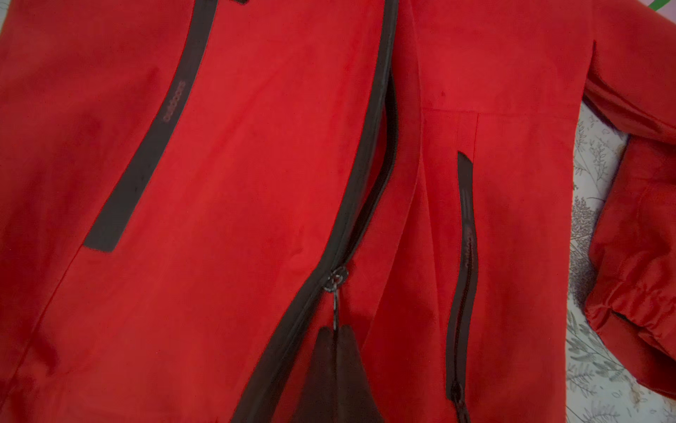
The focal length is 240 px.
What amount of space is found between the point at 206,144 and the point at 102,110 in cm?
5.3

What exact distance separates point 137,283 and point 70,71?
9.8 cm

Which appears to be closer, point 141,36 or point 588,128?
point 141,36

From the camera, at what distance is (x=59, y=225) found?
0.102 m

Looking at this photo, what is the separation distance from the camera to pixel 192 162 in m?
0.111

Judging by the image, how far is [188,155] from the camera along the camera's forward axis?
0.112 metres

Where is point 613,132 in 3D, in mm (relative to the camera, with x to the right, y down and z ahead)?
(320, -81, 271)

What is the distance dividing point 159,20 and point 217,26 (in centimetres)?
2.9

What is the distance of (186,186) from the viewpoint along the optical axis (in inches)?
4.30

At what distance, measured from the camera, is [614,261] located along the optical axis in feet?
0.699

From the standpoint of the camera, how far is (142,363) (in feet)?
0.319

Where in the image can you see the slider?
[337,278]

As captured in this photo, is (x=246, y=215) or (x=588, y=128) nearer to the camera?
(x=246, y=215)

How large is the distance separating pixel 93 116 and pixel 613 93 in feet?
1.327

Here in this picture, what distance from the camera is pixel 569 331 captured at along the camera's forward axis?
0.210 m

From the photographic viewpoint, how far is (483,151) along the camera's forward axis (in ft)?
0.596

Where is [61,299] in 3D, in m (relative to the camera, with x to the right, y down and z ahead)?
(-0.115, 0.036, 0.100)

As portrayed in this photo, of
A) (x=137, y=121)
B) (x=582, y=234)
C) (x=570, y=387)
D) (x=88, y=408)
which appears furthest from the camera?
(x=582, y=234)
